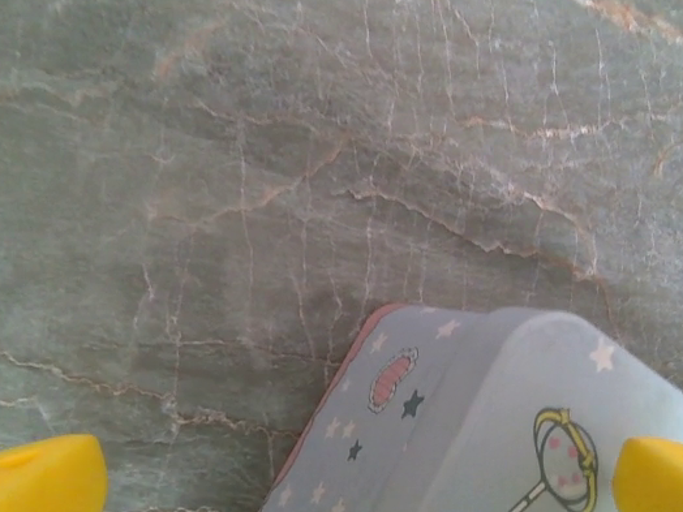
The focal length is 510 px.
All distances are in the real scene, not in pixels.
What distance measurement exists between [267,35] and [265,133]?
0.030 metres

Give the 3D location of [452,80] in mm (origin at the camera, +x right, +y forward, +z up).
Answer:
(38, 174, 59)

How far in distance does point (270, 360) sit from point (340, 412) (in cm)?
2.9

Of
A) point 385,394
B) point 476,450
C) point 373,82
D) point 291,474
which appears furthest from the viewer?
point 373,82

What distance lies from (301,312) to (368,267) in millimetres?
25

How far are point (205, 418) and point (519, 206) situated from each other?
4.91 inches

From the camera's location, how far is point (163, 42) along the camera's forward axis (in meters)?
0.146

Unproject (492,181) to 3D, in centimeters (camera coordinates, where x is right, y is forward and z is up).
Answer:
(5.2, 17.7, 2.6)

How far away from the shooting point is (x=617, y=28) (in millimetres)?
197

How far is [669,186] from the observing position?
20.2 cm

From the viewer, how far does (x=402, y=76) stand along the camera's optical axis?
0.168 meters

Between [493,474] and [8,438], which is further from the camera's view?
[8,438]

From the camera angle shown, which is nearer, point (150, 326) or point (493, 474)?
point (493, 474)

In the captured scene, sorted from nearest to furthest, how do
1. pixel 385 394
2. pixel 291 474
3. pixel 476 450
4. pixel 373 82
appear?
pixel 476 450 → pixel 385 394 → pixel 291 474 → pixel 373 82

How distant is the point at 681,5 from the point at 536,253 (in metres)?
0.125

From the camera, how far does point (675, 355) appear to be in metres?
0.200

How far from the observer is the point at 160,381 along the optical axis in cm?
14.2

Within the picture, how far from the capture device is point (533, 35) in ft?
0.605

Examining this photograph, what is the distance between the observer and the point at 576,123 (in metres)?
0.189

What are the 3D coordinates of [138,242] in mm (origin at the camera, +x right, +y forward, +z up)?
(-56, 142, 3)

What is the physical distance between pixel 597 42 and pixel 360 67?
0.323ft

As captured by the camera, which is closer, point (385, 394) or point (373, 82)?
point (385, 394)

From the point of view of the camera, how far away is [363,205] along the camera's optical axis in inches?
6.38
